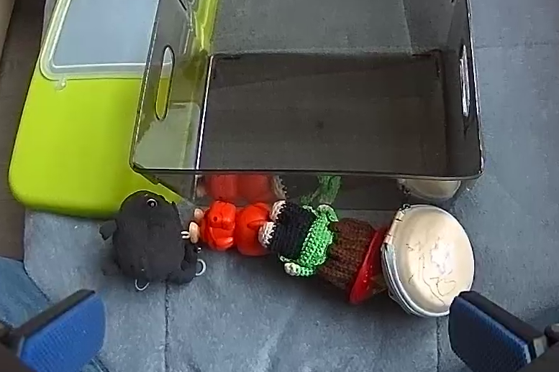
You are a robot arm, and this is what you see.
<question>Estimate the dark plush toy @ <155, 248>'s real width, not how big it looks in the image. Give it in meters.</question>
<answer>around 0.079m</answer>
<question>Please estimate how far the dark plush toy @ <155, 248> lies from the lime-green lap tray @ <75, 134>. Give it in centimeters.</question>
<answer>around 18.9cm</answer>
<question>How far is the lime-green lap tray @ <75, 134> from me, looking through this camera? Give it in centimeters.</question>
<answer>around 59.5cm</answer>
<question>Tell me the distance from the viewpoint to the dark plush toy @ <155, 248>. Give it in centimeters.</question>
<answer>around 50.5cm</answer>
